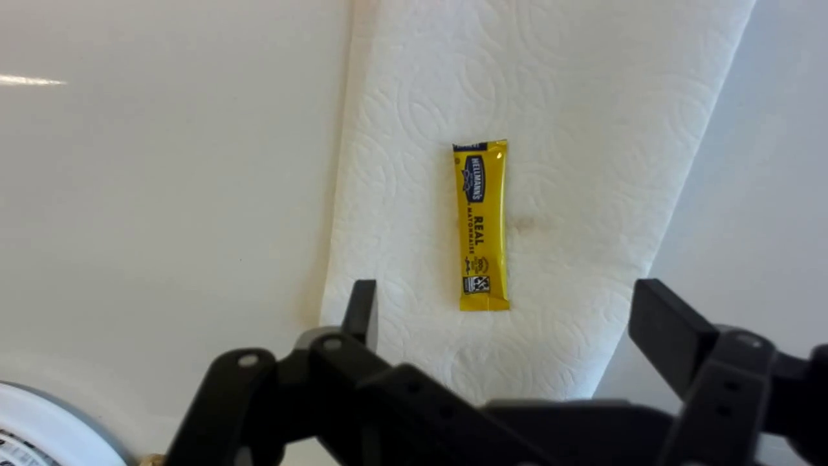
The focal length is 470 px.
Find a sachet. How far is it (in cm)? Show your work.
Position in the image: (484, 226)
Edges: (480, 142), (482, 311)
Size in pixels = sqrt((482 - 480)**2 + (311 - 142)**2) = 169 px
Actual size ~ 9.9 cm
Depth = focal length * actual size / size in pixels = 470 * 9.9 / 169 = 27.5 cm
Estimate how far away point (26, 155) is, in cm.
30.5
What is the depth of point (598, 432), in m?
0.088
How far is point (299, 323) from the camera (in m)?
0.316
